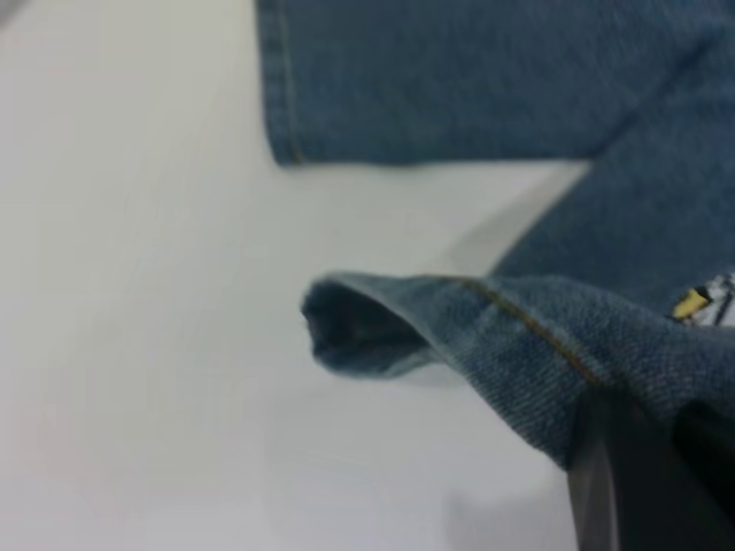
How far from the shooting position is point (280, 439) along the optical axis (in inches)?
14.04

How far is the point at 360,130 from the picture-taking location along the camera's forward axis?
1.176 ft

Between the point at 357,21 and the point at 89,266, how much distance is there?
0.201 metres

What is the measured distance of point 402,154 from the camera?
35.1 centimetres

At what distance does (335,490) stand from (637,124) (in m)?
0.222

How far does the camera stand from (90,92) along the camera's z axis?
0.415m

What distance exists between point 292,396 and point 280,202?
0.102 meters

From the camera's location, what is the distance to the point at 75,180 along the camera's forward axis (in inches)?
16.15

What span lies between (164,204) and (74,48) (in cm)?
11.8

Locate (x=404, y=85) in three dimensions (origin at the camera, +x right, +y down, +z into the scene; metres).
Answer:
(0.015, -0.100, 0.353)

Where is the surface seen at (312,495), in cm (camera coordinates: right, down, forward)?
(-3.1, 10.4, 34.8)

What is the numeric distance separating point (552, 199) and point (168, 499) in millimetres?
247

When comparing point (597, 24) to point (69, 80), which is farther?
point (69, 80)

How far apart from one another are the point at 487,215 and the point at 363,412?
0.114 meters

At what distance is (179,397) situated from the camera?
0.374 m

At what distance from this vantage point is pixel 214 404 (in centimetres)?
36.8

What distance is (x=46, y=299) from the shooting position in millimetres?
405

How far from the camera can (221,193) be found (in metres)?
0.383

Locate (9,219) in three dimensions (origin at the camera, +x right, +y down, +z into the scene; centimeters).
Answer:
(-21.5, -3.8, 41.9)
